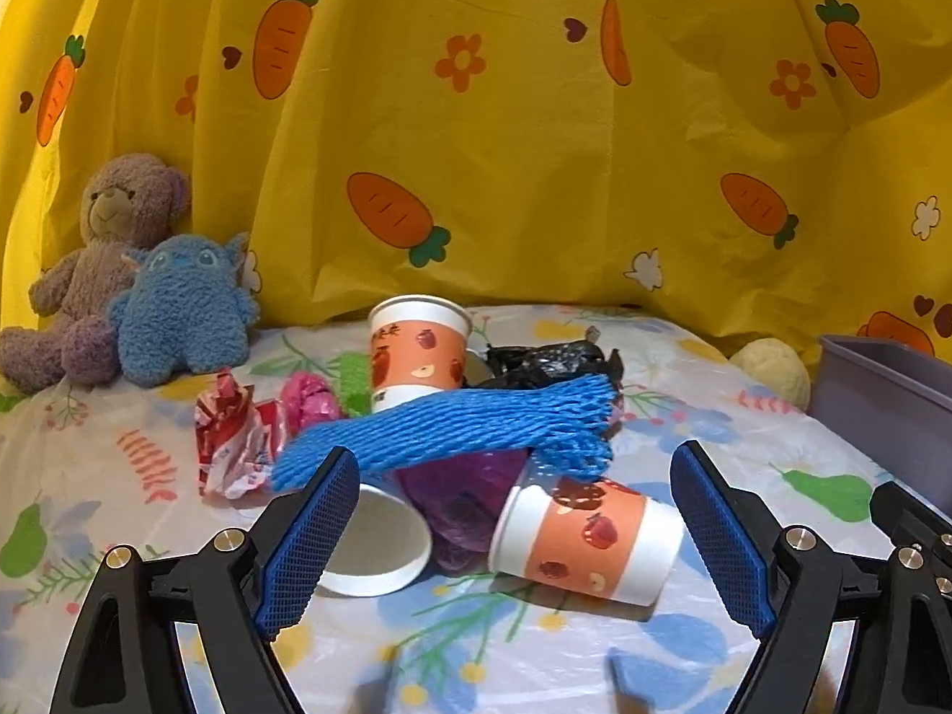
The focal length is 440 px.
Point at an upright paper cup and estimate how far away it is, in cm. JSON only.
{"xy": [416, 344], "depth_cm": 26.1}
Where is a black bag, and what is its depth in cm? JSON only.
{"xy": [546, 358], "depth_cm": 30.6}
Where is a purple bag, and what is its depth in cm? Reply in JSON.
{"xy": [463, 490], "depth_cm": 19.6}
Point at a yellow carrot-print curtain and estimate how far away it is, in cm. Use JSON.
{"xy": [521, 91], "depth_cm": 46.7}
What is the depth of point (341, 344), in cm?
47.9
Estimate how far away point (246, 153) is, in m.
0.459
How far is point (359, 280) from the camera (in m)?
0.542
